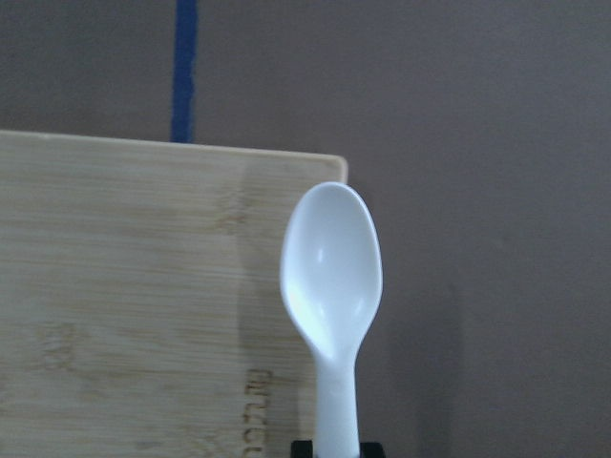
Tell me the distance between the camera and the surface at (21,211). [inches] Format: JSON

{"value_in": 7.1}

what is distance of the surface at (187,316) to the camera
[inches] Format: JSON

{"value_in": 7.1}

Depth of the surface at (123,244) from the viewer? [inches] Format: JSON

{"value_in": 7.1}

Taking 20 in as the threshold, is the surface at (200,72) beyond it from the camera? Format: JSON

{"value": false}

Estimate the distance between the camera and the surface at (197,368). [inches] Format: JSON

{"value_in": 7.1}

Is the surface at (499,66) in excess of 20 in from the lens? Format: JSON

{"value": false}

